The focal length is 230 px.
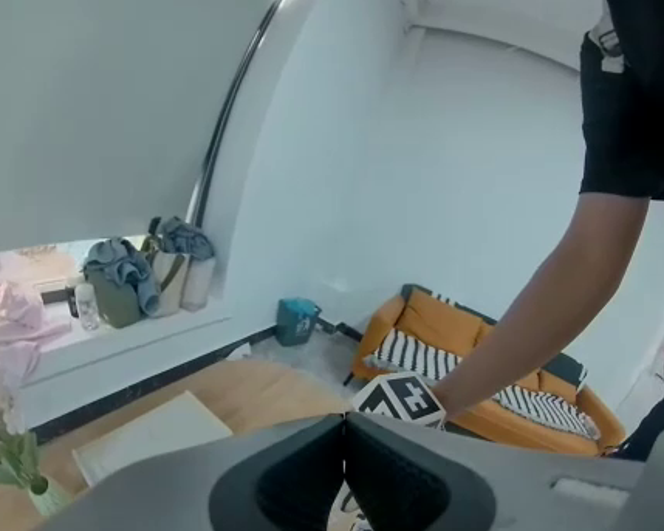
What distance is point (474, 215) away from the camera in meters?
1.489

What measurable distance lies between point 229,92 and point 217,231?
0.675 meters

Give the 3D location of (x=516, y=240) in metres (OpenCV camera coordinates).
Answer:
(1.278, -0.202, 1.370)

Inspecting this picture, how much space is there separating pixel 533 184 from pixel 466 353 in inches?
49.72

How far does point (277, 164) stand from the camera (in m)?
1.087

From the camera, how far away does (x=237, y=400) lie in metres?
0.504

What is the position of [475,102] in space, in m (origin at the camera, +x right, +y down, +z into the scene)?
(1.040, -1.241, 1.398)

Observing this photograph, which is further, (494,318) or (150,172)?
(494,318)

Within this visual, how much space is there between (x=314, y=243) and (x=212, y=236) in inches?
29.50

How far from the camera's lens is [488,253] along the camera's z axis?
4.801ft

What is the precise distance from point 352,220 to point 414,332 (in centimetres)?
99.7

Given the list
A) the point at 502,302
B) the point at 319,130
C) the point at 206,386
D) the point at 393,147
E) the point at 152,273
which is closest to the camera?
the point at 206,386

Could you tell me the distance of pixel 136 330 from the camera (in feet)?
2.353

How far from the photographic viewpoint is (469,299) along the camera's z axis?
1534 millimetres

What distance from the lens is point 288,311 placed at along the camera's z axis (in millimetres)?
1507

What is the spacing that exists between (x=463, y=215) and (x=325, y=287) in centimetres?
121.5

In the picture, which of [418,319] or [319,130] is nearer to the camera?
[319,130]

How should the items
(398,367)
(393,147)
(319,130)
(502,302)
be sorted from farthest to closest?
(393,147), (502,302), (319,130), (398,367)

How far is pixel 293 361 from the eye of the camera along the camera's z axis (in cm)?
144.3

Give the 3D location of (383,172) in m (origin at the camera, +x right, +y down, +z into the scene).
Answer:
(0.389, -0.729, 1.749)

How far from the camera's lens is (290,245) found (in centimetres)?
142.4

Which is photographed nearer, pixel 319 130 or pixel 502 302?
pixel 319 130

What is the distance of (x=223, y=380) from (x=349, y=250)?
149.9 cm
